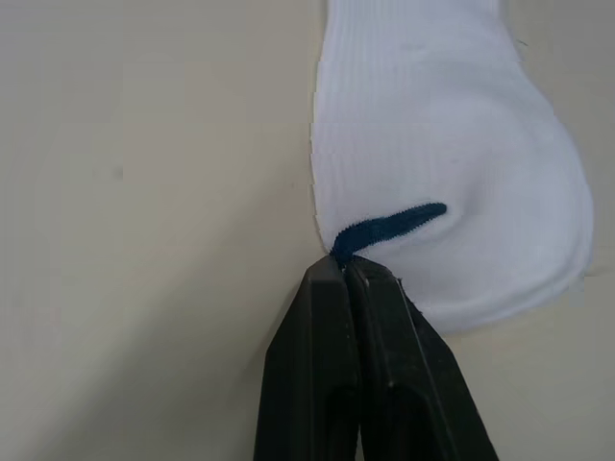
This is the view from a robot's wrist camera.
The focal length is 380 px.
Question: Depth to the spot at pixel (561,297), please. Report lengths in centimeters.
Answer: Around 9.8 cm

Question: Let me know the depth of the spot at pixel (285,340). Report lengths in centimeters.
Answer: Around 6.6 cm

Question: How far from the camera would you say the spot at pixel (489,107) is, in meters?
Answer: Around 0.117 m

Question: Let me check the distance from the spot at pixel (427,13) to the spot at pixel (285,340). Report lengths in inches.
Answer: Around 5.2 in

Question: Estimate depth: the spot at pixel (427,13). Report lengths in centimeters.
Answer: Around 14.0 cm

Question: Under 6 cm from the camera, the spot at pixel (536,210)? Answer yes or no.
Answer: No

